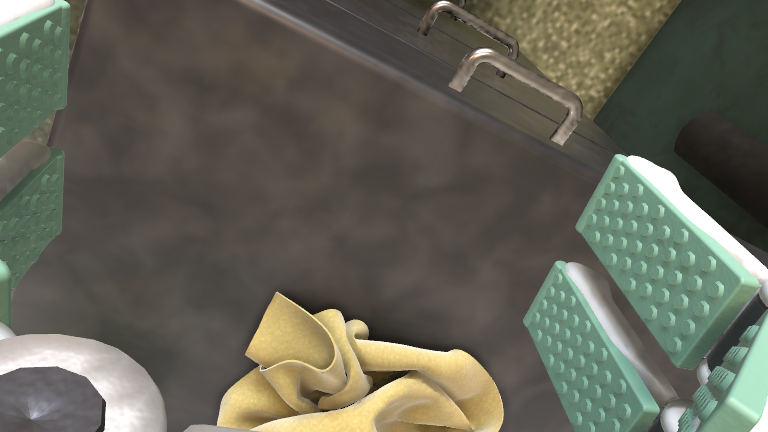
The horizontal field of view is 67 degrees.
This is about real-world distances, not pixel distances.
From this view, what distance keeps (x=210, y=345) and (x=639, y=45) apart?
1166 mm

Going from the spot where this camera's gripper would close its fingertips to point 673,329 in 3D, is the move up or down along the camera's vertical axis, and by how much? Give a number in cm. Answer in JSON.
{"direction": "down", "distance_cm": 2.6}

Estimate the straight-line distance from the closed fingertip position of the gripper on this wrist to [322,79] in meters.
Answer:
0.196

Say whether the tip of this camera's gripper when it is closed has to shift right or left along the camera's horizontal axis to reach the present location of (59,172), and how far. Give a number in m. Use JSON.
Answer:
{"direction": "left", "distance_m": 0.056}

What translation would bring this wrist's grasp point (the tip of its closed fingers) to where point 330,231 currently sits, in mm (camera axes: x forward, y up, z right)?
(232, -15, -23)

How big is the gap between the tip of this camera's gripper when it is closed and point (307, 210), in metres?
0.226

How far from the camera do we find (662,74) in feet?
3.767

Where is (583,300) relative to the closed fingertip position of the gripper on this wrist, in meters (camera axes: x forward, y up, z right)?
(0.002, -0.025, 0.055)

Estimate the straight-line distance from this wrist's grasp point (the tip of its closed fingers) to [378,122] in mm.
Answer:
203

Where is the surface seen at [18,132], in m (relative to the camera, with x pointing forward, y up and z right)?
(0.094, 0.014, -0.059)

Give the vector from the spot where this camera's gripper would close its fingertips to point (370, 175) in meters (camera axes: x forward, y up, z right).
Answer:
(0.214, 0.018, 0.002)

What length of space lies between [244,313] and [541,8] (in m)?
1.024

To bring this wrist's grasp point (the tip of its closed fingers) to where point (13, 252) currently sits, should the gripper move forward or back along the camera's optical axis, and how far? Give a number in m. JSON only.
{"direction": "back", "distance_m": 0.024}

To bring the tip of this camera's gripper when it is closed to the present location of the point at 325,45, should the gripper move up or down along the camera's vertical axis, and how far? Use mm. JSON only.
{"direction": "up", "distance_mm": 83}

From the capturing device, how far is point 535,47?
122.8 cm

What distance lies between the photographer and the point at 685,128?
1.007 meters

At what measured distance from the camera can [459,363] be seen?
41.0 centimetres

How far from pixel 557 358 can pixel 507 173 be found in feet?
0.741

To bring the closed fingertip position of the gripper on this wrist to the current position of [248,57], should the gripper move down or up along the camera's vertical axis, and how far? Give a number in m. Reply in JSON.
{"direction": "up", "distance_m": 0.077}

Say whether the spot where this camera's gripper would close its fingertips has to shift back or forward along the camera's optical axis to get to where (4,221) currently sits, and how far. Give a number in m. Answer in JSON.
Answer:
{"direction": "back", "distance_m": 0.031}
